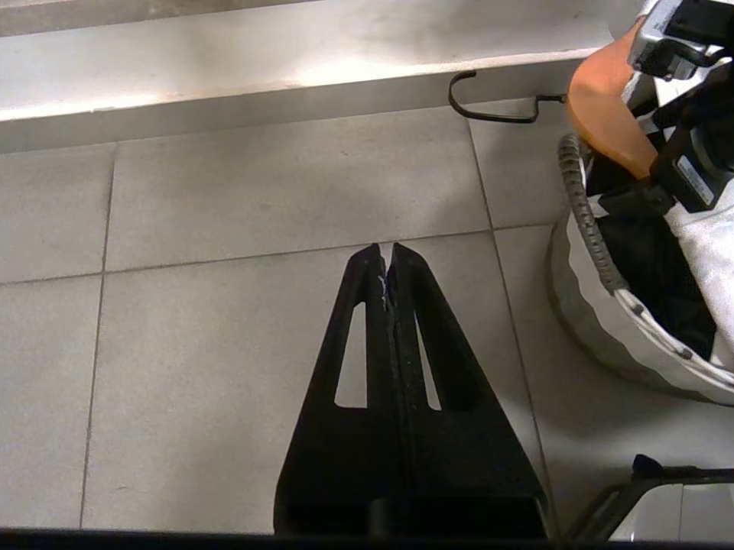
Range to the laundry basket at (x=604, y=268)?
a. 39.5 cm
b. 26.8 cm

a

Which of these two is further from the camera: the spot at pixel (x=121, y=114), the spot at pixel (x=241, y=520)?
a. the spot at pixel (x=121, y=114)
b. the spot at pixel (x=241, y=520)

a

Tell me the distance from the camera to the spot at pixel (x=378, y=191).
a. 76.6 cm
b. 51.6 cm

a

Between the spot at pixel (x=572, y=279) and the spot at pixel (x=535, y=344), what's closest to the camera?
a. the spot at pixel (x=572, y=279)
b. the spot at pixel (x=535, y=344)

a

